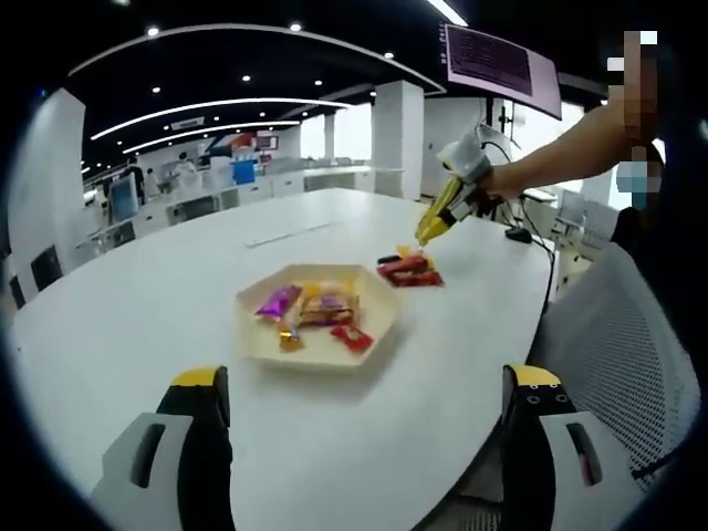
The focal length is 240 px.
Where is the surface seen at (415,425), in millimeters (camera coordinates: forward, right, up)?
(165, 45, -135)

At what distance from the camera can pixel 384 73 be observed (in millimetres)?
3366

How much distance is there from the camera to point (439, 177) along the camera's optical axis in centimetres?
465.7

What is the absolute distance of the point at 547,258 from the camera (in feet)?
1.608

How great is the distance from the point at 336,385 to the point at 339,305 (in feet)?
0.338

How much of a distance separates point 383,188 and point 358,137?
81.02 inches

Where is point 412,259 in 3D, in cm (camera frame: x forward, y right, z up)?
(41.4, 8.7, 1.7)

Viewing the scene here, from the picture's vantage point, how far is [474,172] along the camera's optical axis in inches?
13.21

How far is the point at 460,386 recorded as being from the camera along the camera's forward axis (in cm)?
19.9

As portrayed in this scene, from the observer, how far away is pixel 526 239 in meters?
0.583

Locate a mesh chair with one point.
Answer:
(620, 332)

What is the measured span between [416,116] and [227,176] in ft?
11.838

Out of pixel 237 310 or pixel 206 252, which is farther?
pixel 206 252

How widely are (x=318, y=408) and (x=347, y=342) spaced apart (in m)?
0.085

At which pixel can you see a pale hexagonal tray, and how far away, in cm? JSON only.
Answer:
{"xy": [258, 329], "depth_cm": 26.4}

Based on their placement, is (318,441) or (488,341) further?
(488,341)

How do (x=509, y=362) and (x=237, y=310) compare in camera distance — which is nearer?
(x=509, y=362)

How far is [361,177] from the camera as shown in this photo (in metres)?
3.184

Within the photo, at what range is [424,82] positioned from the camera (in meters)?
3.511
